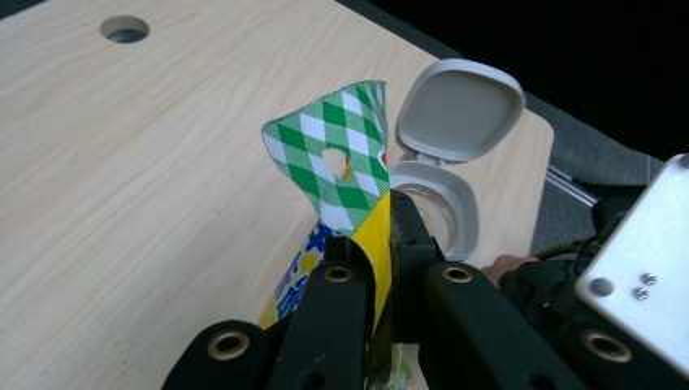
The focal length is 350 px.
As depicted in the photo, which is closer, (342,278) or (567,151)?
(342,278)

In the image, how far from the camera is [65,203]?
288 mm

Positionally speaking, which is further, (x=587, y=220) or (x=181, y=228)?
(x=587, y=220)

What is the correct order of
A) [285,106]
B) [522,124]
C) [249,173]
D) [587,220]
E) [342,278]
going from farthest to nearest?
[587,220] → [522,124] → [285,106] → [249,173] → [342,278]

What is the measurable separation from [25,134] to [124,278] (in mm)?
168

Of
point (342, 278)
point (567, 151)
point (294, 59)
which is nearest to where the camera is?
point (342, 278)

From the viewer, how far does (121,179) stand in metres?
0.310

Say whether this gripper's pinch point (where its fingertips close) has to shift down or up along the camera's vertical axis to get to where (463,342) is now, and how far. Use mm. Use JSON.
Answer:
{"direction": "down", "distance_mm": 17}

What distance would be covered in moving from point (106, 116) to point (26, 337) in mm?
200

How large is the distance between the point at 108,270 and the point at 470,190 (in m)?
0.284

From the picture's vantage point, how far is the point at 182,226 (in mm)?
301

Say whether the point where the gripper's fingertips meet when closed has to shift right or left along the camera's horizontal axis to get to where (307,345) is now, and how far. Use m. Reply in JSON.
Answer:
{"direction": "left", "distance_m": 0.016}

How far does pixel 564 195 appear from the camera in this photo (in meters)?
1.364

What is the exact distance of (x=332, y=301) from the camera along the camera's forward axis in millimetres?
64

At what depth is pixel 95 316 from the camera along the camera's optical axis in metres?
0.253

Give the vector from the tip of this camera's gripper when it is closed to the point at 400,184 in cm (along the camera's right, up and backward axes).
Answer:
(3.4, 1.4, -15.9)

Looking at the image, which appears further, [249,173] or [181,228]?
[249,173]

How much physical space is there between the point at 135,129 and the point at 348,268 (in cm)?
34.0

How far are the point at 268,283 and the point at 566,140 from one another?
1665 mm

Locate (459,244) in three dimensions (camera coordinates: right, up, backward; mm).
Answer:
(85, -37, -256)

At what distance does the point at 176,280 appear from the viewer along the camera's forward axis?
0.279m

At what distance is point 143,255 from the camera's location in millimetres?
282

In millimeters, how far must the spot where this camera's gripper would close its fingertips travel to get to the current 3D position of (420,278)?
36

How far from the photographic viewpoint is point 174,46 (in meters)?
0.404

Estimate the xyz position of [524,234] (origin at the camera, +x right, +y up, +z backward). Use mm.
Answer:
(202, -45, -390)

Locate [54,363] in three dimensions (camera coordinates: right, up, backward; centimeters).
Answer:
(-19.4, -11.3, -23.4)

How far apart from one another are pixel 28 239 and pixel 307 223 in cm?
21.8
